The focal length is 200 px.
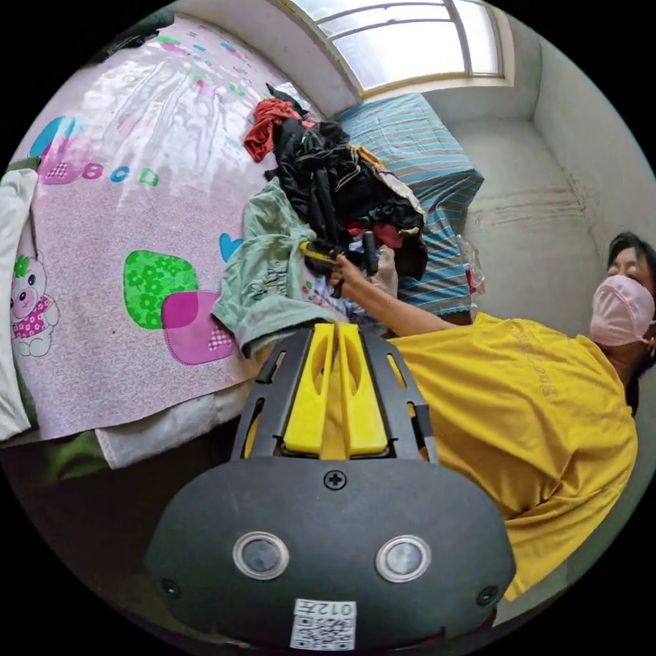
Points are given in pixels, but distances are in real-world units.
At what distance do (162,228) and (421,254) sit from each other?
4.965 ft

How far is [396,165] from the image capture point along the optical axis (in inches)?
54.77

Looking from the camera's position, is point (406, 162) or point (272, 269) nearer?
point (272, 269)

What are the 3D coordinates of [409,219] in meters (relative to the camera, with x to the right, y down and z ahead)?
(0.527, -0.706, 1.139)

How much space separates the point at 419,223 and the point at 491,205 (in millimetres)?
1541

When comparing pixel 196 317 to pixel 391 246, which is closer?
pixel 196 317

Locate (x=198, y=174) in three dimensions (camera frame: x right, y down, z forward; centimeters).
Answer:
(-35.3, -41.5, 38.2)

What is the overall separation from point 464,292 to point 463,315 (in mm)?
195

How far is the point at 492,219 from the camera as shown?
5.439 feet

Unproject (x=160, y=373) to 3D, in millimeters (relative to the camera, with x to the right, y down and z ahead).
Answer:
(-298, 81, 281)

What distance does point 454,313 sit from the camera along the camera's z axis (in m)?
1.479

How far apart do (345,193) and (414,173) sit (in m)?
0.895

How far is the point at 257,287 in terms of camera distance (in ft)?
1.698

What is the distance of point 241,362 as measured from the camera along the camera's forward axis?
441 mm

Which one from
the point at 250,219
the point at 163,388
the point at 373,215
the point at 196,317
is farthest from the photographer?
the point at 373,215

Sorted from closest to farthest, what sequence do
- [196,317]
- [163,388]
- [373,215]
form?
[163,388] < [196,317] < [373,215]

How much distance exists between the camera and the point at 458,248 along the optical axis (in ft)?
4.596

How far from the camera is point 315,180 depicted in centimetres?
79.0

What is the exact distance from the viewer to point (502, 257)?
5.525 feet

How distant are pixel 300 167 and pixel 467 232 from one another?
6.910ft

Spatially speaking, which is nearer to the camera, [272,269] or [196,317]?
[196,317]

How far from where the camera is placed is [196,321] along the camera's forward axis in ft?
1.199

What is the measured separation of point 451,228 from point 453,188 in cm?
36.8
